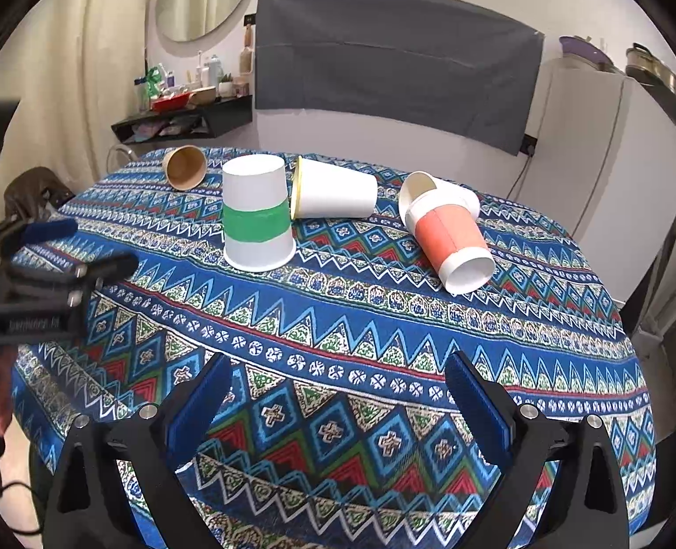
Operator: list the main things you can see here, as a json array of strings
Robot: ["white cup with green band", "cup with orange-red band", "white cup with yellow rim", "brown cup opening", "patterned tablecloth", "black gripper fingers", "dark grey sheet", "round mirror", "black wall shelf", "curtain", "tall pale cabinet-like thing", "metal pot"]
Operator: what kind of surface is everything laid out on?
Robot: a table with a blue patterned cloth
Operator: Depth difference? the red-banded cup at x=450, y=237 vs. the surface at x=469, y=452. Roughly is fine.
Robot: 9 cm
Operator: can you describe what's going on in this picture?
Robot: several paper cups are sitting on a patterned cloth, some upright and some tipped over, with dark gripper fingers reaching in from the edges. behind them there's a dark grey sheet on a pale wall, a round mirror and a small black shelf crowded with bits and pieces. a tall pale cabinet-like thing stands on the right with pots on top.
